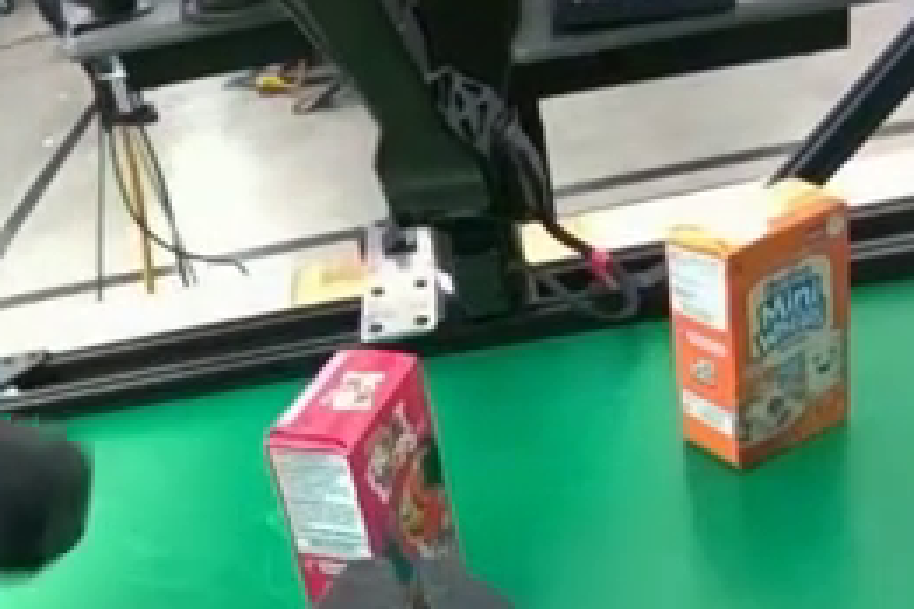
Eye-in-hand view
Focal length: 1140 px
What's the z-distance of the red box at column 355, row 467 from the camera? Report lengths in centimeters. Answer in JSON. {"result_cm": 45.9}
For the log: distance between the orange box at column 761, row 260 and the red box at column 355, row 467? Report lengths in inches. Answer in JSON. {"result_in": 8.6}
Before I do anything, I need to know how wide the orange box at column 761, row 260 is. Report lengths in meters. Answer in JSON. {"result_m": 0.084}
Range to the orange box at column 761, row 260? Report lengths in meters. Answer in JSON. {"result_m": 0.518}
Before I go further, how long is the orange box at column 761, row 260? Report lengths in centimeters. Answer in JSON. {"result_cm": 13.2}
